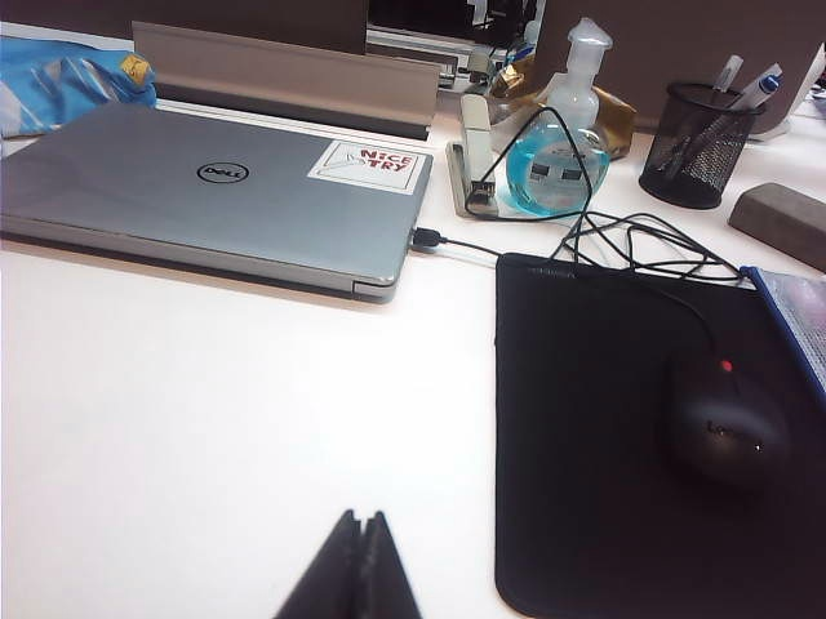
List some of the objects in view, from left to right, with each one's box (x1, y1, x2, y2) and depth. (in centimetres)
- gray Dell laptop: [0, 103, 432, 300]; 44.6 cm
- blue plastic package: [0, 37, 156, 138]; 56.4 cm
- black mouse pad: [496, 254, 826, 619]; 27.7 cm
- blue hand sanitizer bottle: [506, 18, 613, 217]; 50.3 cm
- black mesh pen holder: [639, 83, 764, 209]; 56.2 cm
- black computer mouse: [662, 352, 790, 493]; 30.0 cm
- pen: [711, 54, 743, 103]; 58.0 cm

